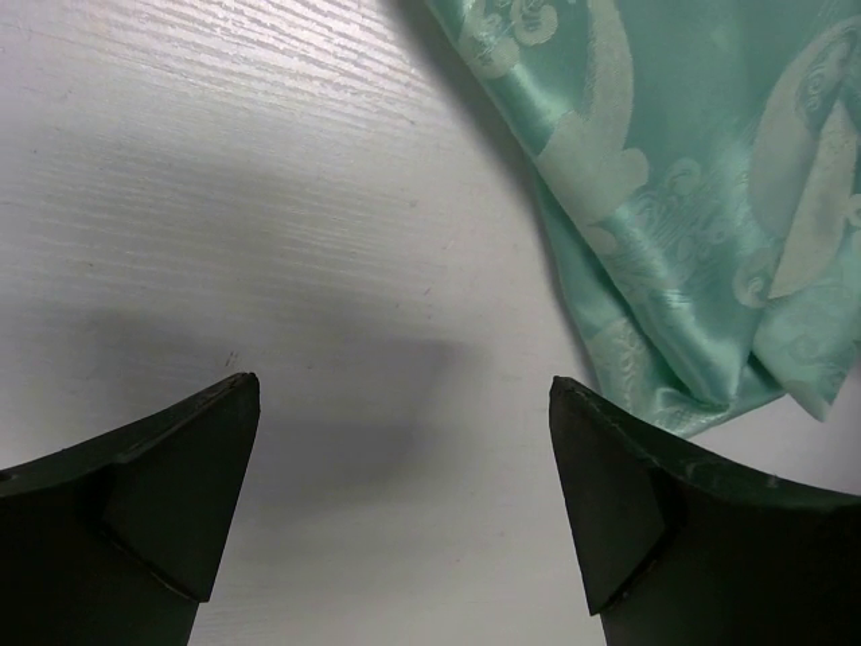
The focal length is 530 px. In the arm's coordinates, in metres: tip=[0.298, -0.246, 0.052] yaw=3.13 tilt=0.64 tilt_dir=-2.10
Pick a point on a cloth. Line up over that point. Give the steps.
Cloth: pixel (686, 128)
Going straight down, the gripper lands at: (369, 344)
Error right in the picture ≈ 0.094 m
Error up in the picture ≈ 0.070 m
Picture right, in the arm's axes = (cos(yaw), sin(yaw)) = (cos(3.13), sin(3.13)) = (-1.000, 0.012)
Picture up, in the arm's axes = (-sin(yaw), cos(yaw)) = (-0.012, -1.000)
Move = error right × picture right + error up × picture up = 0.094 × (-1.000, 0.012) + 0.070 × (-0.012, -1.000) = (-0.095, -0.069) m
Target = tip + move = (0.298, -0.246) + (-0.095, -0.069) = (0.203, -0.315) m
Distance to move = √((-0.095)² + (-0.069)²) = 0.117 m
Lined up before the move (within 0.02 m)? 0.117 ≥ 0.02, so no
